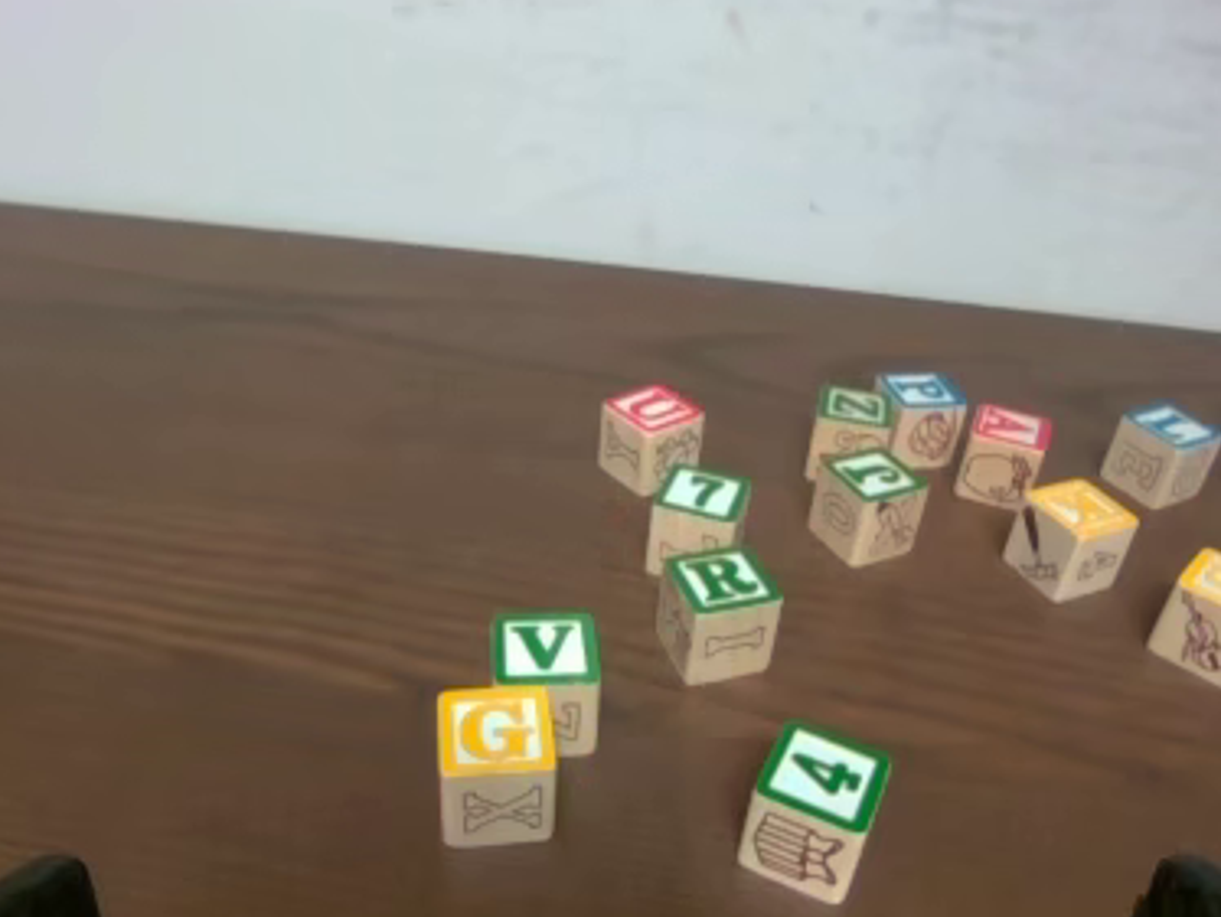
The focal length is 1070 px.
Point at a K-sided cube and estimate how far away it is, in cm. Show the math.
Location: (821, 775)
Endpoints: (786, 884), (838, 739)
Span in the image = √((838 − 786)² + (884 − 739)²) = 154 px
Real span ≈ 4.0 cm
Depth = focal length × real span / span in the image = 1070 × 4.0 / 154 = 27.8 cm
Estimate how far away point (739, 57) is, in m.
0.536
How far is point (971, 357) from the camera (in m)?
0.541
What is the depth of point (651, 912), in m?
0.272
